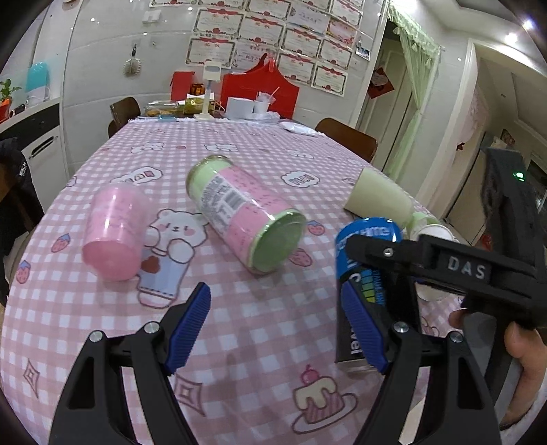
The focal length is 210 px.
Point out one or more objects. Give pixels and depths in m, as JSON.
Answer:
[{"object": "pink cup", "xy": [113, 235], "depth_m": 0.122}, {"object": "pink-and-green jar", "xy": [246, 212], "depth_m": 0.168}, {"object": "pale green cup", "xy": [376, 198], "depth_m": 0.286}]

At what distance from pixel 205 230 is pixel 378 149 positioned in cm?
241.5

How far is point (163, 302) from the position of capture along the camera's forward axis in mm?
145

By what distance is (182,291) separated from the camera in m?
0.159

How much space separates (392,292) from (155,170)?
36.3cm

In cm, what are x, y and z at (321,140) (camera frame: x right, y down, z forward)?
(18.7, -32.4, 77.9)

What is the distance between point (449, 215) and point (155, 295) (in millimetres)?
3980

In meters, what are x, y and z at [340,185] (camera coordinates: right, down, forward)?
(0.142, -0.079, 0.430)

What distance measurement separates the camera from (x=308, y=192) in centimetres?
36.1

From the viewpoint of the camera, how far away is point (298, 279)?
0.200 m

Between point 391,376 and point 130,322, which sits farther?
point 130,322

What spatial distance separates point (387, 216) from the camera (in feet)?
0.955

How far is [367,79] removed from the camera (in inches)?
49.56

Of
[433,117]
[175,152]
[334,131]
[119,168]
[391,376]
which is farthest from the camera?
[433,117]

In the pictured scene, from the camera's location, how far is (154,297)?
14.6cm

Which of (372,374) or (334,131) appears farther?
(334,131)

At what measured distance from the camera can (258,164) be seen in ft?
1.369

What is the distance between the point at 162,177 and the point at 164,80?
1034mm
